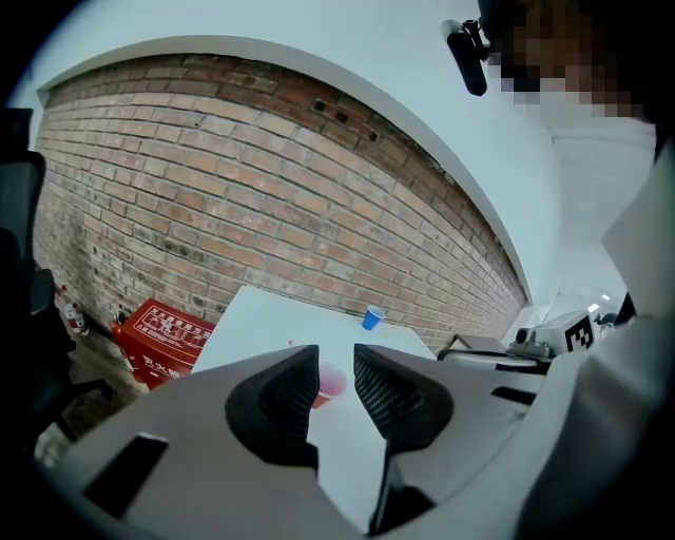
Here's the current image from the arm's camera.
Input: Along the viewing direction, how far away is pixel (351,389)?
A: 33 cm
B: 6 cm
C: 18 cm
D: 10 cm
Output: A: 33 cm
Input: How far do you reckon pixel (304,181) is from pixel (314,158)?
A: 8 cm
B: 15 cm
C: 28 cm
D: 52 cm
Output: A: 8 cm
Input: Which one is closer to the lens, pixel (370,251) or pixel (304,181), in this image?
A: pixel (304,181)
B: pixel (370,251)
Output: A: pixel (304,181)
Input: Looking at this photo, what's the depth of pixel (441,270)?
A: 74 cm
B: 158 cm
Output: A: 74 cm
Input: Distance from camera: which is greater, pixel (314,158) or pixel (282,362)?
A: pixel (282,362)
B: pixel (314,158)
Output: B: pixel (314,158)
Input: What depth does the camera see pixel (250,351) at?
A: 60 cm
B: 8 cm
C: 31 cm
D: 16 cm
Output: C: 31 cm
